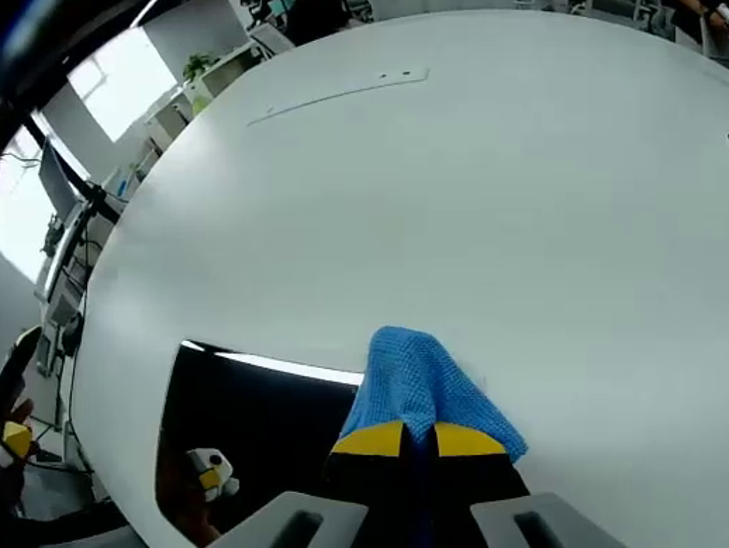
farther from lens, the blue cleaning cloth @ column 421, row 383 or the surface at column 303, row 223: the surface at column 303, row 223
the surface at column 553, row 364 depth from viewpoint: 12 centimeters
range delta the surface at column 505, row 203 minus the surface at column 515, row 354: 5 centimeters
the surface at column 155, row 210/the surface at column 408, row 206 closer to camera: the surface at column 408, row 206
the surface at column 358, row 454 range from camera: 8 centimeters
